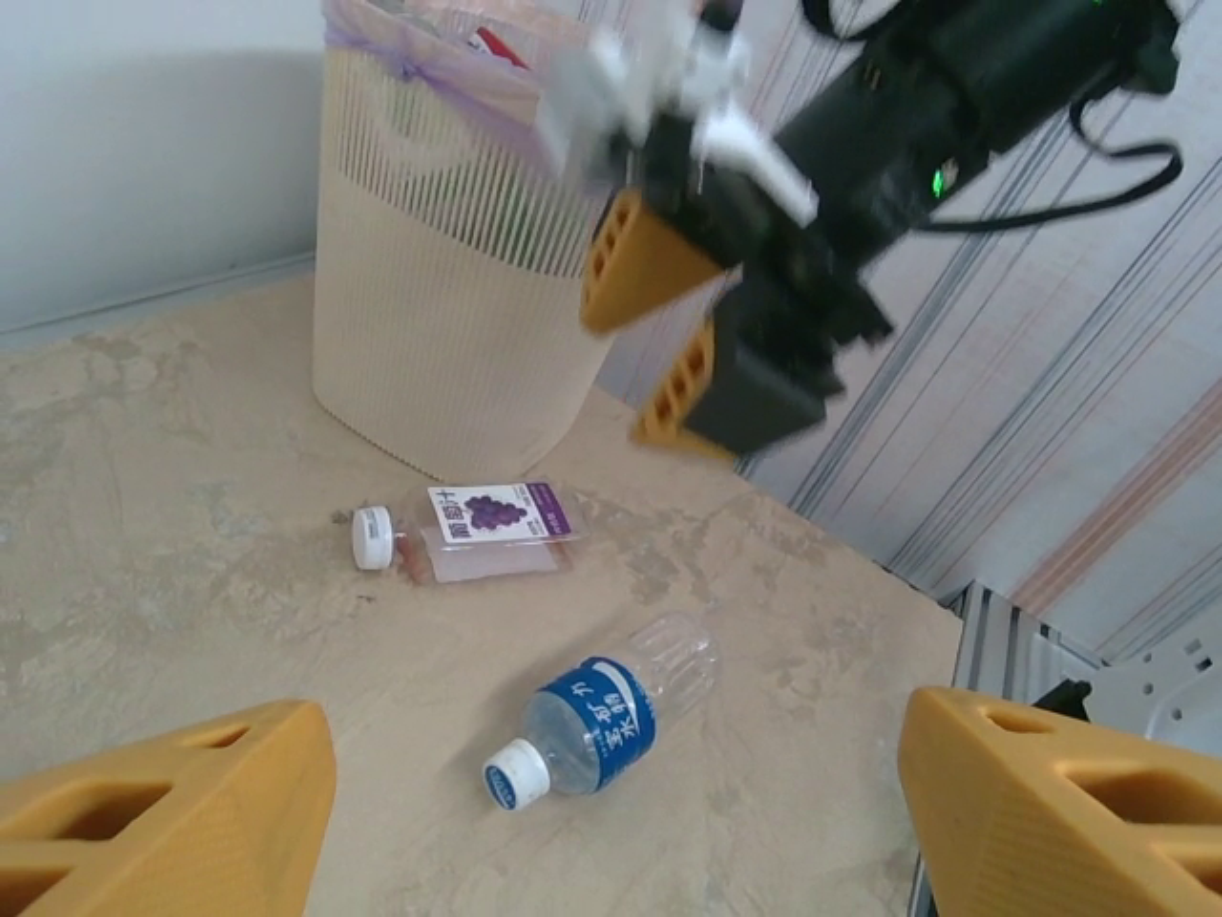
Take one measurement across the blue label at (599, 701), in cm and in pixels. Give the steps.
Actual span ≈ 5.9 cm
Endpoints: (580, 665), (632, 763)
Span in the image = √((632 − 580)² + (763 − 665)²) = 111 px
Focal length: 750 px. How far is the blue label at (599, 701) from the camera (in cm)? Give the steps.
Depth = focal length × actual span ÷ span in the image = 750 × 5.9 ÷ 111 = 39.9 cm
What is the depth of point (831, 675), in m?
0.563
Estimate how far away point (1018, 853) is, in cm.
6.8
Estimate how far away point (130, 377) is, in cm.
55.4
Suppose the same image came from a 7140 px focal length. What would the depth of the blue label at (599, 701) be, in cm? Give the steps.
Depth = focal length × actual span ÷ span in the image = 7140 × 5.9 ÷ 111 = 379.5 cm
